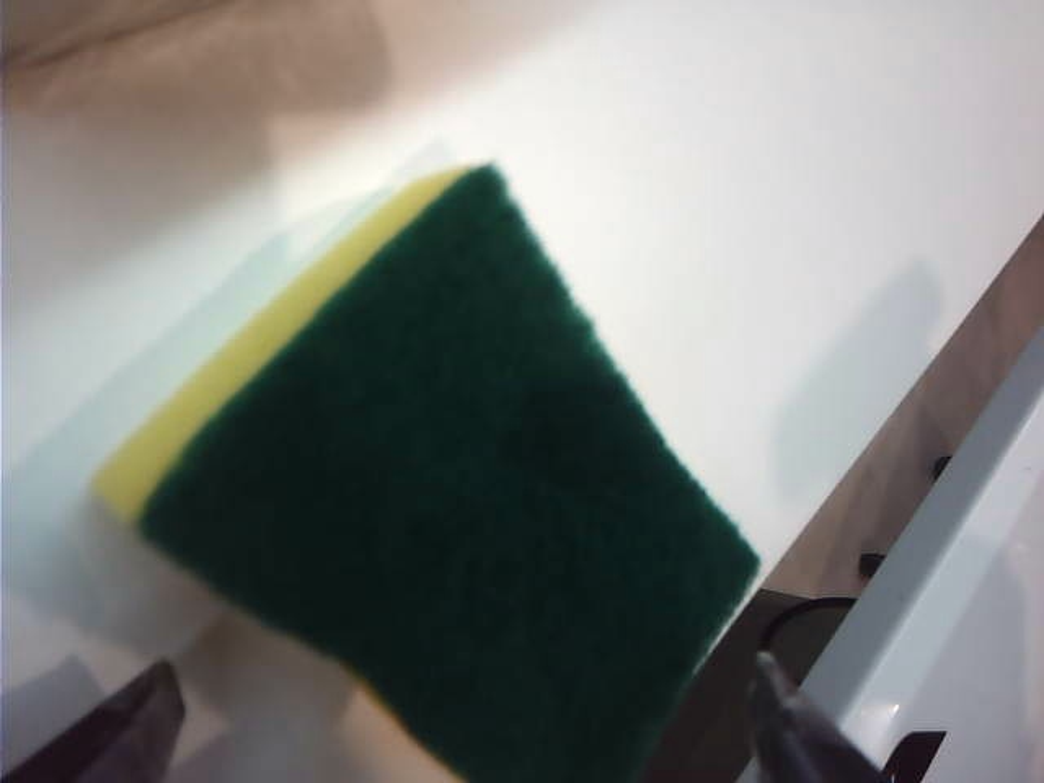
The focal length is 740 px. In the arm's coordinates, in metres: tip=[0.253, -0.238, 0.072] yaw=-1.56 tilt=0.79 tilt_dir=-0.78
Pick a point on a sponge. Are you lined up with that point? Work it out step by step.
Sponge: pixel (442, 522)
Where the gripper would land if it went straight down: (408, 654)
Gap right in the image ≈ 0.004 m
Gap up in the image ≈ 0.019 m
Image right, in the arm's axes = (cos(yaw), sin(yaw)) = (cos(-1.56), sin(-1.56)) = (0.011, -1.000)
Image up, in the arm's axes = (-sin(yaw), cos(yaw)) = (1.000, 0.011)
Move = gap right × image right + gap up × image up = 0.004 × (0.011, -1.000) + 0.019 × (1.000, 0.011) = (0.019, -0.004) m
Target = tip + move = (0.253, -0.238) + (0.019, -0.004) = (0.272, -0.242) m
Length of the move = √(0.019² + (-0.004)²) = 0.019 m
Lined up (within 0.02 m)? 0.019 < 0.02, so yes
